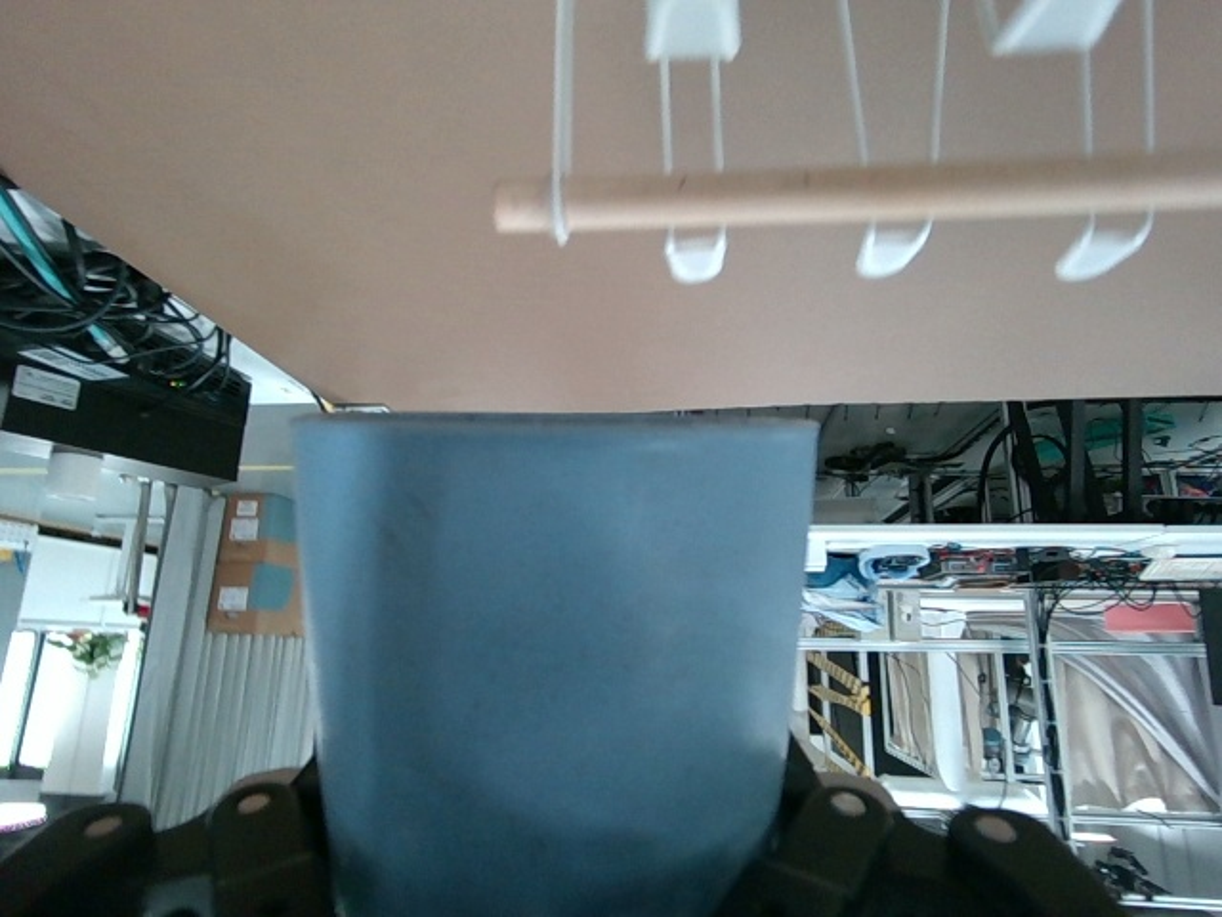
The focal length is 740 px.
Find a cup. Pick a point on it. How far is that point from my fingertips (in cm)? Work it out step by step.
Where the fingertips would meet: at (570, 746), depth ≈ 16.4 cm
Cup: at (556, 631), depth ≈ 8.9 cm
Ahead = object depth − fingertip depth = 8.9 − 16.4 = -7.5 cm
Right of the fingertips ≈ 0.3 cm
Down from the fingertips ≈ -4.3 cm
Total distance = √(ahead² + right² + down²) = √((-7.5)² + 0.3² + (-4.3)²) = 8.7 cm
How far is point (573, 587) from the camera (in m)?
0.088
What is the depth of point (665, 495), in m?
0.090
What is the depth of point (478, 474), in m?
0.085
